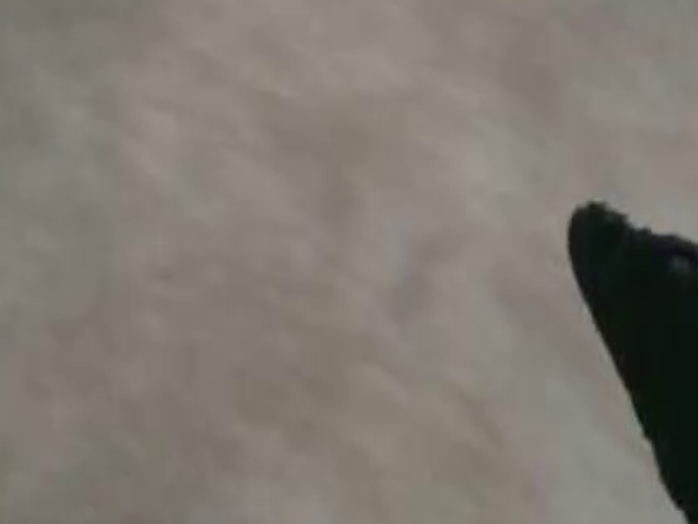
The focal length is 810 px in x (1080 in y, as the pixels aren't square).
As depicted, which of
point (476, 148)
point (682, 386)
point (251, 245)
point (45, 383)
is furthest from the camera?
point (476, 148)

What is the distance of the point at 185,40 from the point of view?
41.8 centimetres

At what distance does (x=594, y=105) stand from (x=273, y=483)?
0.284m

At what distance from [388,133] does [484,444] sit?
0.440 ft

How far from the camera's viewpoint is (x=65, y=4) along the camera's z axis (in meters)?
0.399

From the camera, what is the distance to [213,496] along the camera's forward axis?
315 millimetres

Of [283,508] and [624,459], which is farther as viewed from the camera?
[624,459]

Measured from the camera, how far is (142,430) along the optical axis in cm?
31.6

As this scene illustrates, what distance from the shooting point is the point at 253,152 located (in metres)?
0.401

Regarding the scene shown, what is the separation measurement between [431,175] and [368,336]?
0.092 meters

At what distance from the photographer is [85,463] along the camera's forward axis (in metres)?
0.300

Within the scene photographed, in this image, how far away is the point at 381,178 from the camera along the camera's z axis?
424 mm

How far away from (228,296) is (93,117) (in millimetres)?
95

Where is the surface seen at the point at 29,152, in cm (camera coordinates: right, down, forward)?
(-14.7, -3.8, 35.2)

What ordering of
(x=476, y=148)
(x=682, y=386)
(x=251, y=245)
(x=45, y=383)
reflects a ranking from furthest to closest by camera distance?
(x=476, y=148), (x=251, y=245), (x=45, y=383), (x=682, y=386)

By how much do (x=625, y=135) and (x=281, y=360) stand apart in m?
0.256

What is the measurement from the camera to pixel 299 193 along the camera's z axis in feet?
1.314

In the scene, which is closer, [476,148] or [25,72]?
[25,72]

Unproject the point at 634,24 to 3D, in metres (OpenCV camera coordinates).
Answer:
(0.176, -0.115, 0.563)

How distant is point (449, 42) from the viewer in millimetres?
492

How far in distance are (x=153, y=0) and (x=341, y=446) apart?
20.6 cm

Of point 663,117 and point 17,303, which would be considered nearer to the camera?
point 17,303

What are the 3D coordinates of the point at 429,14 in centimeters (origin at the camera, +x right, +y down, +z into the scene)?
(4.5, -11.1, 49.7)
